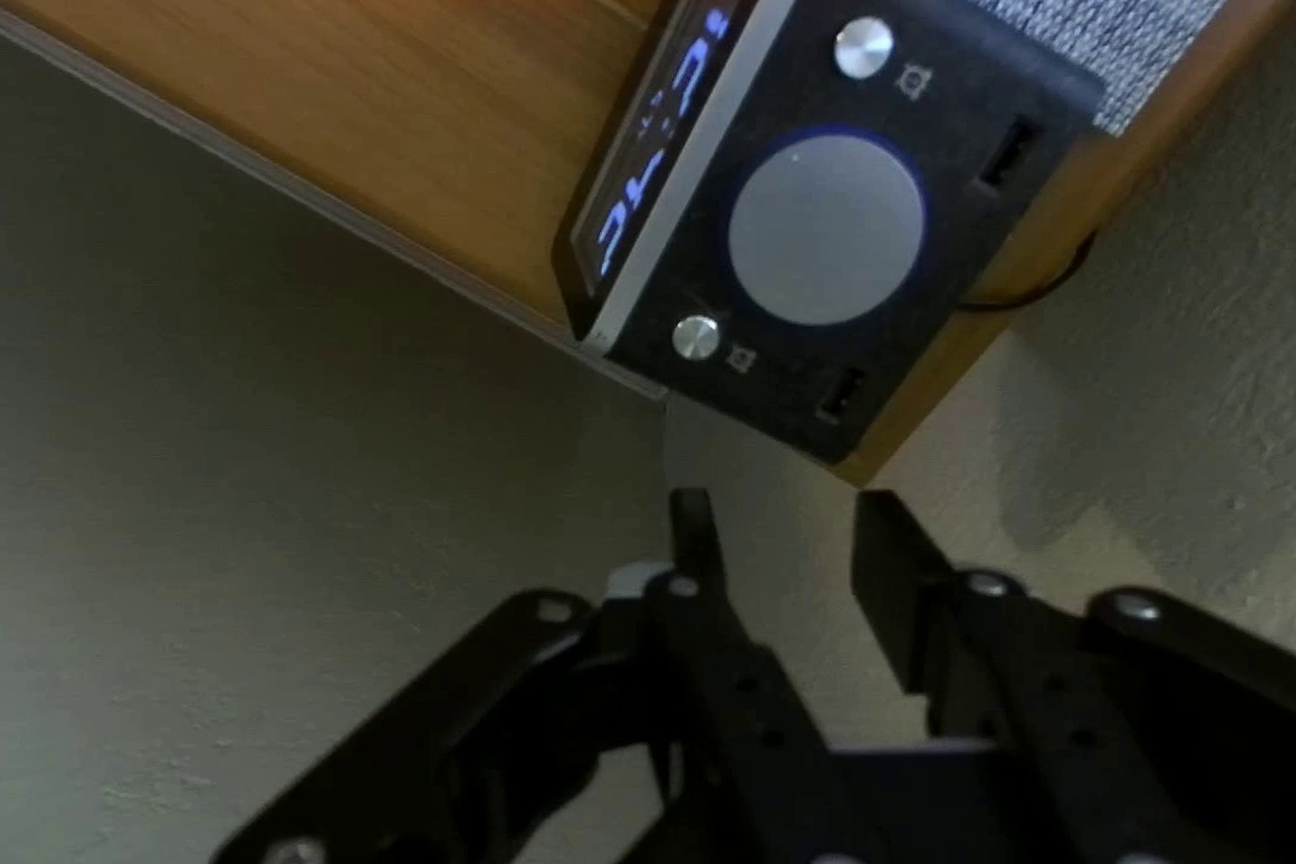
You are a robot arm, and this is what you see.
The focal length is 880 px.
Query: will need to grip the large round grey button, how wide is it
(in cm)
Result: 3.9
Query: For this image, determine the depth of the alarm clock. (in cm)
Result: 17.1
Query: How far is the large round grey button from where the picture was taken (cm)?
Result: 17.9
